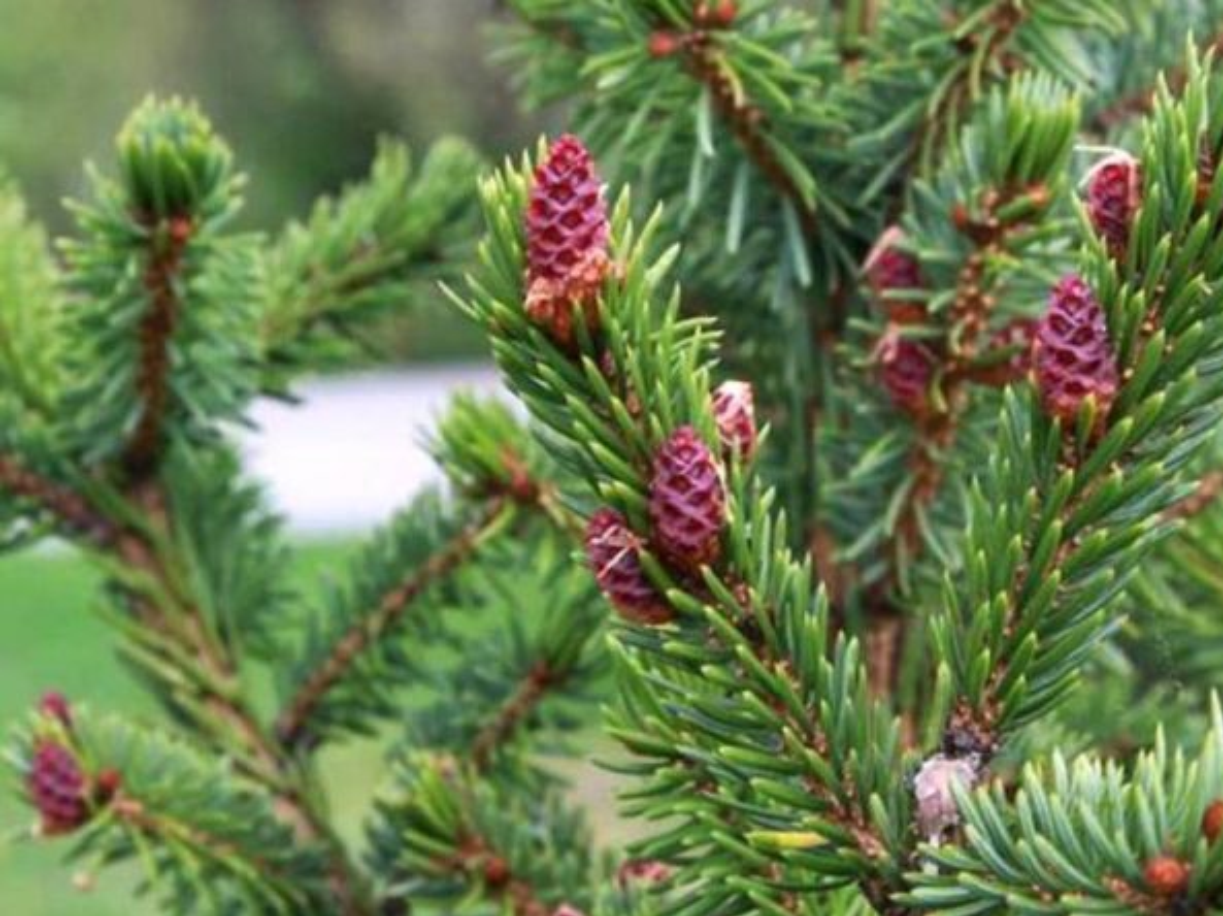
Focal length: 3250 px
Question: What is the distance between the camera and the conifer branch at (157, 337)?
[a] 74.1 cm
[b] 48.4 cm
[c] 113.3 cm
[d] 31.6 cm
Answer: [b] 48.4 cm

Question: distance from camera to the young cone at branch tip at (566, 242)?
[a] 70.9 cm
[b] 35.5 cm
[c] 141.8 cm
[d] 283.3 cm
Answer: [b] 35.5 cm

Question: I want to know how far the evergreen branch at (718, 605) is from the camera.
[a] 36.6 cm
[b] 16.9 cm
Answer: [a] 36.6 cm

